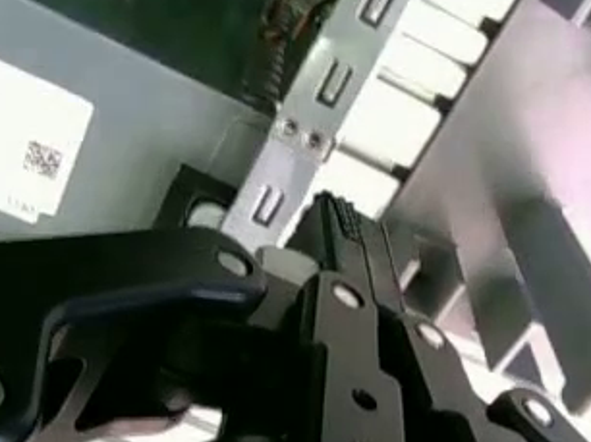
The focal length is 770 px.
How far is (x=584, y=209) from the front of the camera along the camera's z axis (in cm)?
38.4

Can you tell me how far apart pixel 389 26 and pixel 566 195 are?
22.9cm

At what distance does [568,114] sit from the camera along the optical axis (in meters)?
0.36

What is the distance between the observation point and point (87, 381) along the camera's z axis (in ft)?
0.33

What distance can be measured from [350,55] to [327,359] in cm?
10.7

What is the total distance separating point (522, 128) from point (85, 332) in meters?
0.31

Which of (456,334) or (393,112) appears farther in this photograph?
(456,334)

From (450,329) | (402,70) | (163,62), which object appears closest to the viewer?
(163,62)

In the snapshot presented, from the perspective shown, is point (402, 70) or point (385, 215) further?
point (385, 215)

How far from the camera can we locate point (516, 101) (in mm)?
362

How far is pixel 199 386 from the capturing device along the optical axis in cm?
11.1

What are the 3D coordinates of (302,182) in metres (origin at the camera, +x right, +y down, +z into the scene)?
(0.002, -0.010, 0.204)

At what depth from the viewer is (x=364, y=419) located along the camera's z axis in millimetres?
90

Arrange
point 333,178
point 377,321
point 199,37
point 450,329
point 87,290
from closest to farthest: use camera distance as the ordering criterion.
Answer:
point 87,290 → point 377,321 → point 199,37 → point 333,178 → point 450,329

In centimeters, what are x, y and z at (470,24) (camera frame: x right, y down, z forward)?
(7.9, -8.8, 35.4)

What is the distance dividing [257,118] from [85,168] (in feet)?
0.17

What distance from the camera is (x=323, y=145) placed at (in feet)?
0.65

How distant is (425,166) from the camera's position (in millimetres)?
378

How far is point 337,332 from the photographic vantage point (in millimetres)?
108

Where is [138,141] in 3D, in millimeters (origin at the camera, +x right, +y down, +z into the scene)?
(-44, -22, 215)

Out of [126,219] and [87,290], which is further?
[126,219]

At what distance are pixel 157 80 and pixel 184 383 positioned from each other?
0.12 metres

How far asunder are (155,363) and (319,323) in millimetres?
25
